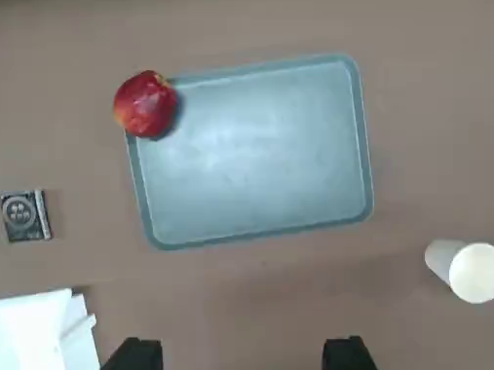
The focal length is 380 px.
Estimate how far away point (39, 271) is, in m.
0.59
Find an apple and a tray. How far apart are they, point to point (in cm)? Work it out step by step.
Apple: at (146, 104), depth ≈ 51.2 cm
Tray: at (257, 149), depth ≈ 56.3 cm
Difference across the image ≈ 15.9 cm
Depth difference = 56.3 - 51.2 = 5.1 cm
Distance = √(difference across the image² + depth difference²) = √(15.9² + 5.1²) = 16.7 cm
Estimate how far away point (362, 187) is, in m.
0.57
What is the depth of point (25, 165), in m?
0.56
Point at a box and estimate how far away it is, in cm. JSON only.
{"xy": [18, 358], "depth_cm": 59.6}
